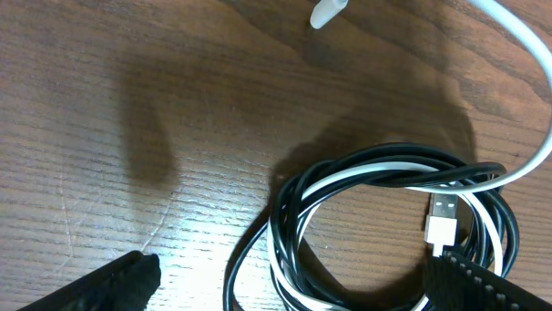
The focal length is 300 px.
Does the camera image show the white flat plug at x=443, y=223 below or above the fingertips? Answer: above
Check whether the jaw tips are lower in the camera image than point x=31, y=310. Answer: no
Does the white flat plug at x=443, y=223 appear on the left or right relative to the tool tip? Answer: right
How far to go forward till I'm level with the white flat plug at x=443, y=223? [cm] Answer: 4.8
